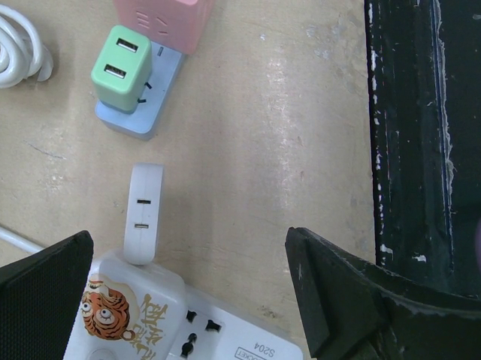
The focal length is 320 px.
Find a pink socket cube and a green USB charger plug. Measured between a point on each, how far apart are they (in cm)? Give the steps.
Pink socket cube: pixel (170, 20), depth ≈ 20.6 cm
Green USB charger plug: pixel (121, 71), depth ≈ 19.2 cm
Gap across the image ≈ 4.6 cm
Depth gap = 20.6 - 19.2 = 1.4 cm
Straight-line distance = sqrt(gap across the image^2 + depth gap^2) = sqrt(4.6^2 + 1.4^2) = 4.8 cm
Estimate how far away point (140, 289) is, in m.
0.159
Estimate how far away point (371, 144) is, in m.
0.281
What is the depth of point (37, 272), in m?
0.097
